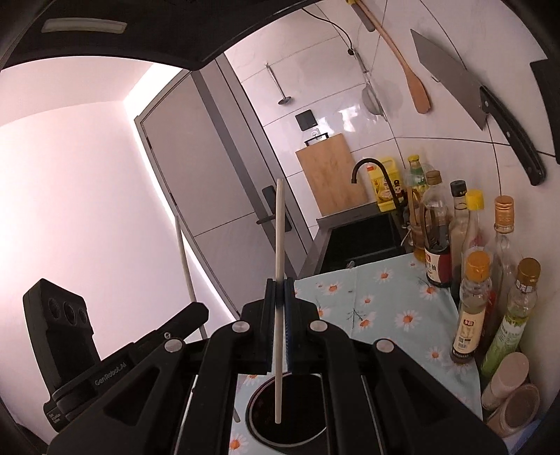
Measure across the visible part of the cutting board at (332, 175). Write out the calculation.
Real span ≈ 36.7 cm
Edges: (318, 141), (347, 209)
Span in pixels = √((347 - 318)² + (209 - 141)²) = 74 px
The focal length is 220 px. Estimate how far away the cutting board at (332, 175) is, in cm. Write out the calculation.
Distance = focal length · real span / span in pixels = 220 · 36.7 / 74 = 109.1 cm
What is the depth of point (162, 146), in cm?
131.5
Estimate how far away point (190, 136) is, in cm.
121.7
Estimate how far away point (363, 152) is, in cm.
93.2
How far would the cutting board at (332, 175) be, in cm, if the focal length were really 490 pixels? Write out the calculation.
Distance = focal length · real span / span in pixels = 490 · 36.7 / 74 = 243.0 cm
